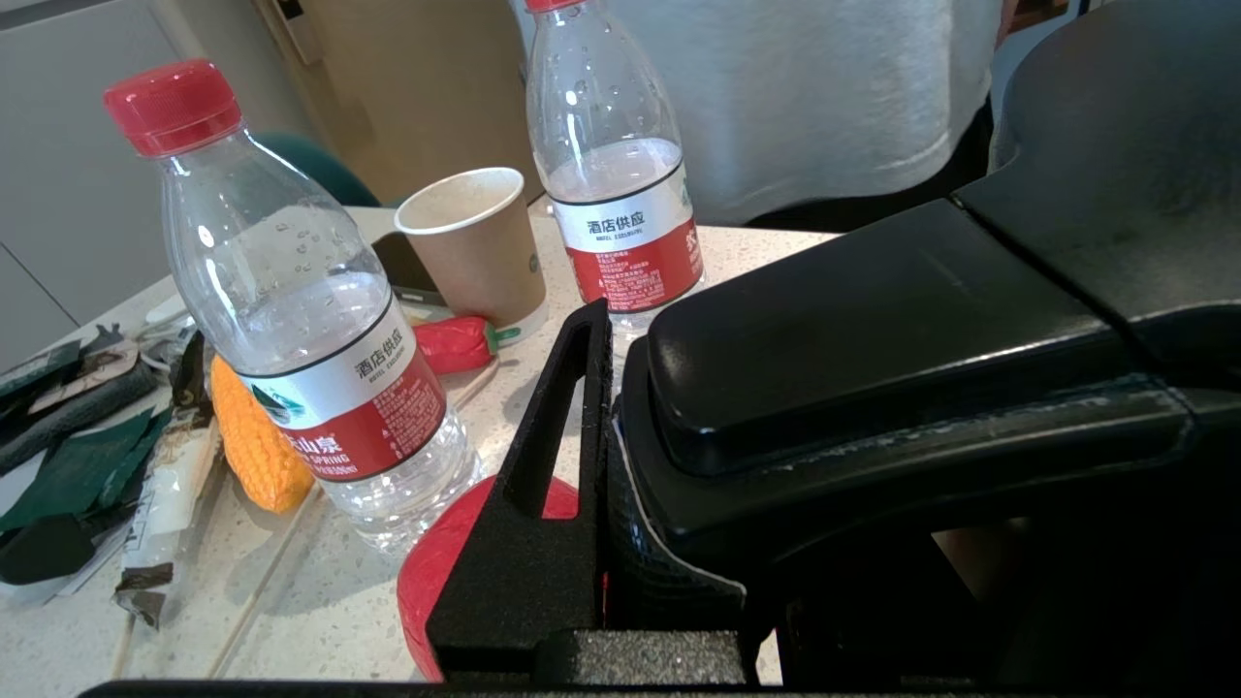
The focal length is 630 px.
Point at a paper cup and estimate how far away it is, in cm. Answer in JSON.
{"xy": [485, 289], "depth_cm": 37.6}
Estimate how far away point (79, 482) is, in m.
0.357
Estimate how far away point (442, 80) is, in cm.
238.0
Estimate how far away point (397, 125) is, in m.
2.229
